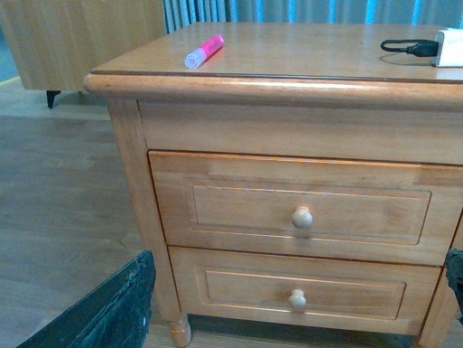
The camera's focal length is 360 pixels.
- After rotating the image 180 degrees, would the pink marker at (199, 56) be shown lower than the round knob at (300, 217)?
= yes
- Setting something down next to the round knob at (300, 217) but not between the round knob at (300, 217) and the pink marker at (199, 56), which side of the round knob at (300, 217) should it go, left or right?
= right
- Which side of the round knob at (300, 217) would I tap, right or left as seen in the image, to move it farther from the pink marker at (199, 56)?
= left
